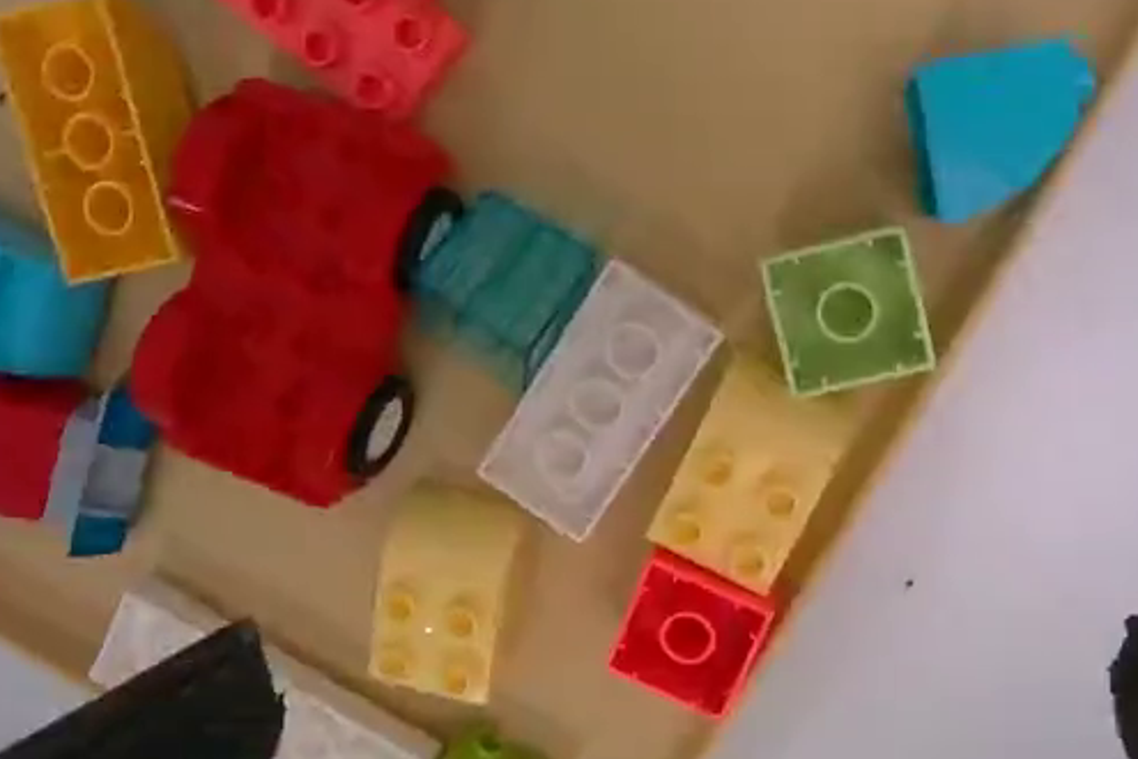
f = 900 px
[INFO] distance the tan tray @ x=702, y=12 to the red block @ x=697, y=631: 14.7 cm.
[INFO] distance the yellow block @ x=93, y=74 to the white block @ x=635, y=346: 14.4 cm.
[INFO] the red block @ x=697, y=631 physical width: 3.2 cm.
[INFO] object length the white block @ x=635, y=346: 6.4 cm.
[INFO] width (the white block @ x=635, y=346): 3.2 cm.
